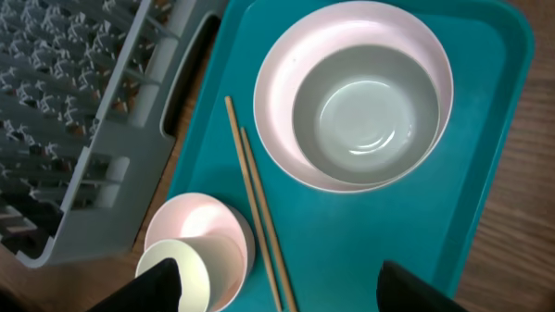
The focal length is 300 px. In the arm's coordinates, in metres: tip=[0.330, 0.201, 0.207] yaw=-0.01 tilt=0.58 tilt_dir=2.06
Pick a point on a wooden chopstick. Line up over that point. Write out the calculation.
Wooden chopstick: at (227, 100)
Spot straight below the gripper: (343, 215)
Gap right in the image ≈ -0.128 m
Gap up in the image ≈ 0.127 m
Image right, in the arm's axes = (cos(yaw), sin(yaw)) = (cos(-0.01), sin(-0.01)) = (1.000, -0.010)
Image up, in the arm's axes = (-sin(yaw), cos(yaw)) = (0.010, 1.000)
Move = gap right × image right + gap up × image up = -0.128 × (1.000, -0.010) + 0.127 × (0.010, 1.000) = (-0.127, 0.128) m
Goal = tip + move = (0.330, 0.201) + (-0.127, 0.128) = (0.203, 0.329) m
Distance to move = √((-0.127)² + 0.128²) = 0.180 m
Lined up already (within 0.02 m)? 0.180 ≥ 0.02, so no
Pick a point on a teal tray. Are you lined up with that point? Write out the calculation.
Teal tray: at (406, 222)
Spot straight below the gripper: (343, 215)
Gap right in the image ≈ 0.058 m
Gap up in the image ≈ -0.004 m
Image right, in the arm's axes = (cos(yaw), sin(yaw)) = (cos(-0.01), sin(-0.01)) = (1.000, -0.010)
Image up, in the arm's axes = (-sin(yaw), cos(yaw)) = (0.010, 1.000)
Move = gap right × image right + gap up × image up = 0.058 × (1.000, -0.010) + (-0.004) × (0.010, 1.000) = (0.058, -0.005) m
Goal = tip + move = (0.330, 0.201) + (0.058, -0.005) = (0.388, 0.196) m
Distance to move = √(0.058² + (-0.005)²) = 0.058 m
Lined up (within 0.02 m)? 0.058 ≥ 0.02, so no
